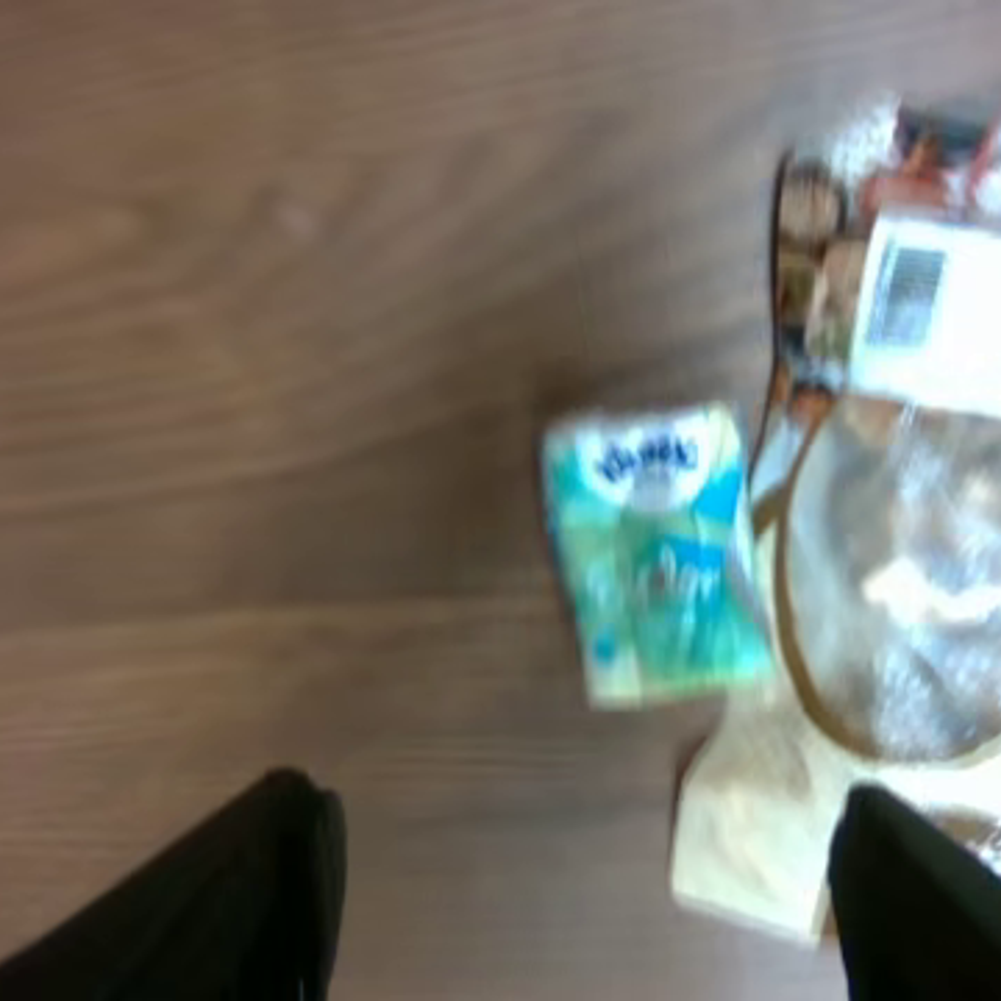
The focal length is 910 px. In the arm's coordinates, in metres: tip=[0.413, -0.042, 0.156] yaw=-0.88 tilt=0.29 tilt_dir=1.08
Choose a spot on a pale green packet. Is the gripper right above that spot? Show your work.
Pale green packet: at (646, 501)
Going straight down, the gripper lands at: (635, 537)
Offset right in the image: about 0.003 m
Offset up in the image: about 0.009 m
Image right, in the arm's axes = (cos(yaw), sin(yaw)) = (cos(-0.88), sin(-0.88)) = (0.637, -0.771)
Image up, in the arm's axes = (-sin(yaw), cos(yaw)) = (0.771, 0.637)
Move = offset right * image right + offset up * image up = 0.003 * (0.637, -0.771) + 0.009 * (0.771, 0.637) = (0.009, 0.003) m
New position = tip + move = (0.413, -0.042) + (0.009, 0.003) = (0.422, -0.039) m
Length of the move = sqrt(0.009^2 + 0.003^2) = 0.009 m
Lined up (within 0.02 m)? 0.009 < 0.02, so yes
